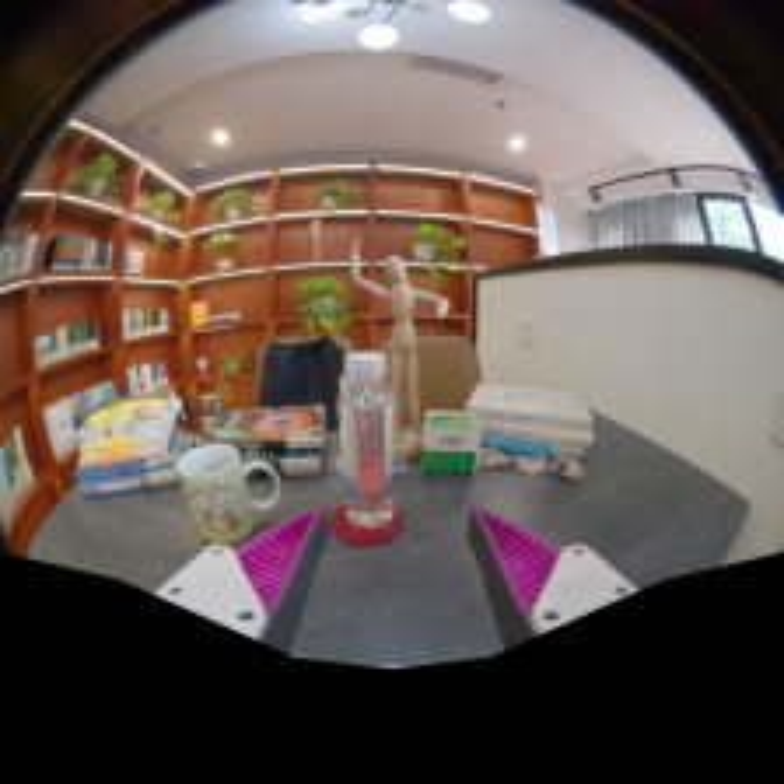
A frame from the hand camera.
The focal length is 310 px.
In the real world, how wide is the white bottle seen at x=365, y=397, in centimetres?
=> 4.9 centimetres.
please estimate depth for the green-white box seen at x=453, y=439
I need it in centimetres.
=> 43.1 centimetres.
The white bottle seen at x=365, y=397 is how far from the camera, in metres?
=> 0.287 metres.
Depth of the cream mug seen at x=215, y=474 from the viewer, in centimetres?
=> 25.6 centimetres.
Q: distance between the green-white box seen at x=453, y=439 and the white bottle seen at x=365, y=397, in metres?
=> 0.193 metres.
